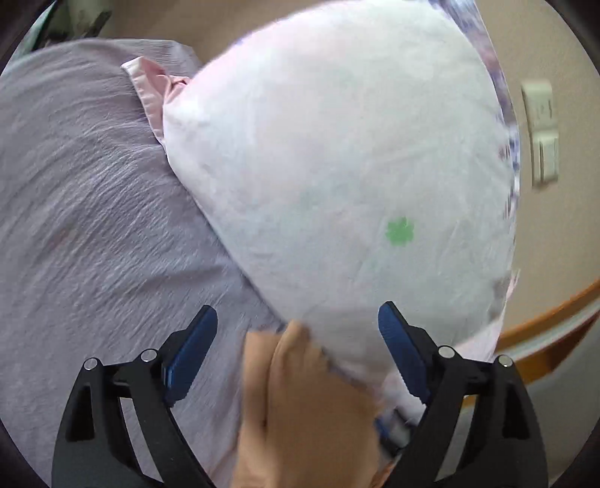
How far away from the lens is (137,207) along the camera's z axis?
130 mm

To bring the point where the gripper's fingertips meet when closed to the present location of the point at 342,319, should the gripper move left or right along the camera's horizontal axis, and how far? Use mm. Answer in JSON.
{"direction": "right", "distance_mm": 44}

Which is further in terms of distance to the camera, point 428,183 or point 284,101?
point 428,183

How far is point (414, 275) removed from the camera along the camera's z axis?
0.19 meters

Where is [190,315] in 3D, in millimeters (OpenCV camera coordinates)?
(-82, 55, 155)

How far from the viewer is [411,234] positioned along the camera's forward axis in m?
0.17

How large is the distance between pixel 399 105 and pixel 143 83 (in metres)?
0.21

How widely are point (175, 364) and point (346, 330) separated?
7.77 inches

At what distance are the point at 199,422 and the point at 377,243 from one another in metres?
0.20

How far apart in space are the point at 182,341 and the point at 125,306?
2.77 inches

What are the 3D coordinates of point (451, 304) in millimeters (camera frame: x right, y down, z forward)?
(187, 75, 232)

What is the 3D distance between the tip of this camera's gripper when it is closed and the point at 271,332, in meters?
0.10

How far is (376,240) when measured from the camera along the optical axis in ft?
0.55

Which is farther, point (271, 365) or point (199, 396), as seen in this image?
point (271, 365)

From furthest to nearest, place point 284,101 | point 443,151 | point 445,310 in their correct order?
point 445,310 → point 443,151 → point 284,101

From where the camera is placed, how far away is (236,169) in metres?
0.14

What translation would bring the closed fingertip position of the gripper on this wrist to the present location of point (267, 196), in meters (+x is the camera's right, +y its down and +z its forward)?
(-0.020, -0.065, 0.017)

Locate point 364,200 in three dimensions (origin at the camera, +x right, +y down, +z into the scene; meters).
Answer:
(0.045, -0.029, 0.153)

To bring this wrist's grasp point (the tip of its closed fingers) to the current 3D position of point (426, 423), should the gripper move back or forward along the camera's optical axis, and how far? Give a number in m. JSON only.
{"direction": "back", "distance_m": 0.090}

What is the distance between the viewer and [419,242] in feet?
0.57

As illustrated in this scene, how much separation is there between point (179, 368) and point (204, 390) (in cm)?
10.4

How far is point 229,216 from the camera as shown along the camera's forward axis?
157 mm

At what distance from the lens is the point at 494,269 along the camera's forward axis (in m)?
0.22

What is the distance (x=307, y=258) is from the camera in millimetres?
172

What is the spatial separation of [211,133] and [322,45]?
0.311 ft

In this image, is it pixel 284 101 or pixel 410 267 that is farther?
pixel 410 267

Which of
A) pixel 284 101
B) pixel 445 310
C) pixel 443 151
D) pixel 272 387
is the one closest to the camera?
pixel 284 101
